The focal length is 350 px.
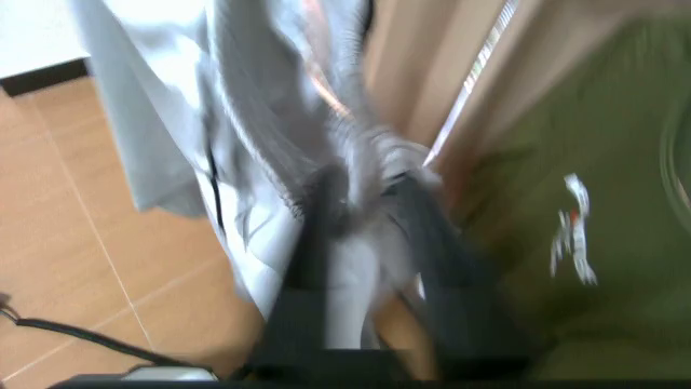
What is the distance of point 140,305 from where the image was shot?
105.8 centimetres

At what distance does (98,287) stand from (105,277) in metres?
0.035

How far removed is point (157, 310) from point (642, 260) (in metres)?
1.154

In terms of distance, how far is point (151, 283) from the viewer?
3.585 feet

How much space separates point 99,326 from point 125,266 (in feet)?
0.611

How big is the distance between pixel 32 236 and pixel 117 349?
50.7 cm

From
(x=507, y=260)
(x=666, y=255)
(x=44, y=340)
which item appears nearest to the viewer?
(x=666, y=255)

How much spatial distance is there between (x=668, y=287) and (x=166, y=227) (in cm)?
126.0

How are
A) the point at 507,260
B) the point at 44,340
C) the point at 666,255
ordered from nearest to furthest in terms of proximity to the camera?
the point at 666,255
the point at 507,260
the point at 44,340

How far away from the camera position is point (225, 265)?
1.144m

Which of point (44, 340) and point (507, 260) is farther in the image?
point (44, 340)

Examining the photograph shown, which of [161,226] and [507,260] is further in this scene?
[161,226]

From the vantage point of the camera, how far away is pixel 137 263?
1122 millimetres

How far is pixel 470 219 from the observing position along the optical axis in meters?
0.680

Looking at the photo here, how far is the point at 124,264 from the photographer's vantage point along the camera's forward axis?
111.6cm

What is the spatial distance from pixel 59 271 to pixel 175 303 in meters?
0.384

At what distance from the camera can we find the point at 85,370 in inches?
36.63

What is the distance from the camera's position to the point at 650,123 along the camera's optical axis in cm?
33.7

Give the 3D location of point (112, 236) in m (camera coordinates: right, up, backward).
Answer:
(-0.773, -0.134, -1.158)

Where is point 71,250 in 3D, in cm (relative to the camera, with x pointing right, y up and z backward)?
(-88.4, -17.6, -112.2)

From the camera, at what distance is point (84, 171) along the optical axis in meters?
1.274

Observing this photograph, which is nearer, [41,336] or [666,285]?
[666,285]

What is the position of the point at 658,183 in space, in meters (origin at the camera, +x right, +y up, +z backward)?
(0.292, 0.012, -0.323)
